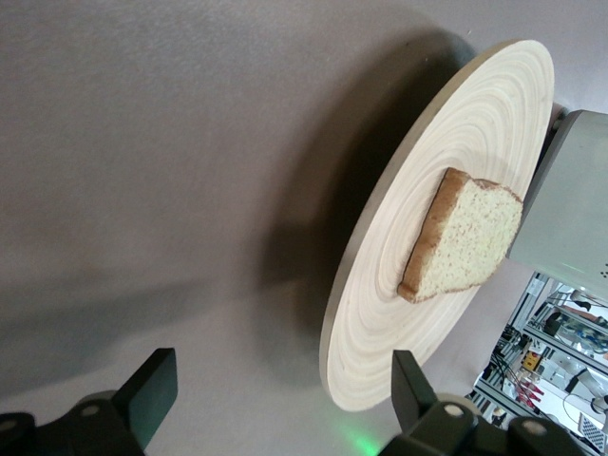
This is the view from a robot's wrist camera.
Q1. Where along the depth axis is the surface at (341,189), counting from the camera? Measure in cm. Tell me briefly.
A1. Seen from the camera, the surface at (341,189) lies at a depth of 22.5 cm.

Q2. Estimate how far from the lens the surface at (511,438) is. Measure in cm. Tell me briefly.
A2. From the lens, the surface at (511,438) is about 9.7 cm away.

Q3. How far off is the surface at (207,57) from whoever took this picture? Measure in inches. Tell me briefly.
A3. From the lens, the surface at (207,57) is about 5.2 in away.

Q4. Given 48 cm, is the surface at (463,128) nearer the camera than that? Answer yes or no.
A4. yes

